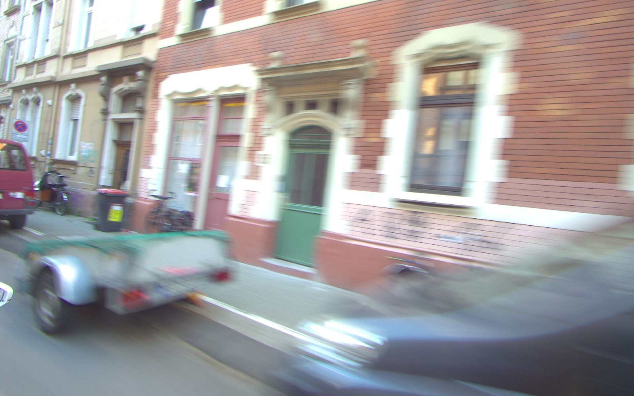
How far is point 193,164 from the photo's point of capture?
27.5 feet

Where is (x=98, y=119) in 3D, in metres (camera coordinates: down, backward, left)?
(-2.69, -10.45, 7.05)

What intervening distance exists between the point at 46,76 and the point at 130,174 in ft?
22.9

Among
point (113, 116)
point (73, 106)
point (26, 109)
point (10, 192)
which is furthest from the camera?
point (26, 109)

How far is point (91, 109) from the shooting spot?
10.8 meters

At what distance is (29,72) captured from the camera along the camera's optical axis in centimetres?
1338

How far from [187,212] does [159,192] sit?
1697 millimetres

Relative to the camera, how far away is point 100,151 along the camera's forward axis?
33.3ft

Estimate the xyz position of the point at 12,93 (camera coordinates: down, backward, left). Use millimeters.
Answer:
(-4764, -14212, 13368)

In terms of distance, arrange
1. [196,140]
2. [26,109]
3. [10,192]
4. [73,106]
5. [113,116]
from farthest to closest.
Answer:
[26,109]
[73,106]
[113,116]
[196,140]
[10,192]

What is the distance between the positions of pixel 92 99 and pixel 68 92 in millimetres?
1801

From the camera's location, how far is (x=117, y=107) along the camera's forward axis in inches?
402

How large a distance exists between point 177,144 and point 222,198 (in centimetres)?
262

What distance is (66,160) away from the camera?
11.5 m

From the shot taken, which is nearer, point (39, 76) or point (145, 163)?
point (145, 163)

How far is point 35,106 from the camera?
515 inches

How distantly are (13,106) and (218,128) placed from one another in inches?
485

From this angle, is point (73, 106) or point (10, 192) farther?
point (73, 106)

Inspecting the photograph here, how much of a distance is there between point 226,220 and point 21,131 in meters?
10.00

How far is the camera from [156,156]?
8777 mm

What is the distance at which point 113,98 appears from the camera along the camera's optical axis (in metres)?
10.1

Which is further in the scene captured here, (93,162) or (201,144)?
(93,162)

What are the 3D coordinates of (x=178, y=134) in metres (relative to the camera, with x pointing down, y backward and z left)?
(-1.97, -9.17, 3.93)
